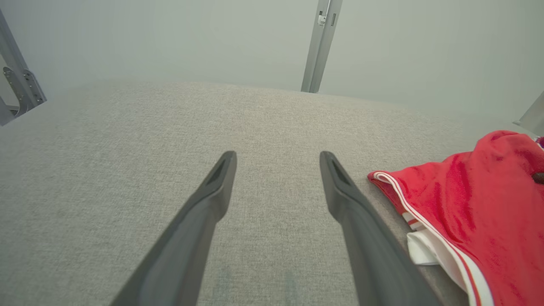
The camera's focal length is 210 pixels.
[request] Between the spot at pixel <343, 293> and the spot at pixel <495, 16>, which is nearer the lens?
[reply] spot at pixel <343, 293>
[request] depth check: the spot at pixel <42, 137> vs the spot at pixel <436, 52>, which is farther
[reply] spot at pixel <436, 52>
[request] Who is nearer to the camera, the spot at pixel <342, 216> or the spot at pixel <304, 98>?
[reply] spot at pixel <342, 216>
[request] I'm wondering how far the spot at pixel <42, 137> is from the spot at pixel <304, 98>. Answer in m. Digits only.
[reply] 0.399
